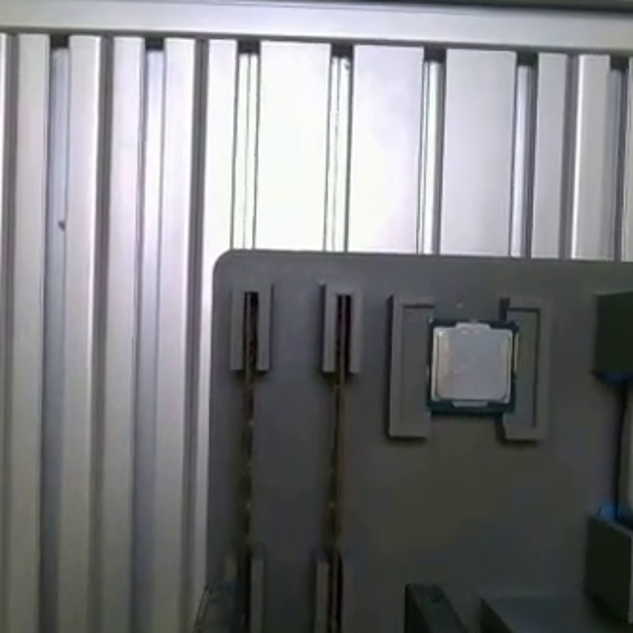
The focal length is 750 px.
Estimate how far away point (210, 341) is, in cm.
31.3
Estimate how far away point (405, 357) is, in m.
0.303
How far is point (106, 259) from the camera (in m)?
0.313
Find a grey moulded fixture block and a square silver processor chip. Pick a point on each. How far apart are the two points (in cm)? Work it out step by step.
Grey moulded fixture block: at (409, 419), depth ≈ 30.3 cm
Square silver processor chip: at (471, 353), depth ≈ 29.8 cm
Gap across the image ≈ 3.6 cm
Depth gap = 30.3 - 29.8 = 0.5 cm
Straight-line distance = sqrt(gap across the image^2 + depth gap^2) = sqrt(3.6^2 + 0.5^2) = 3.6 cm
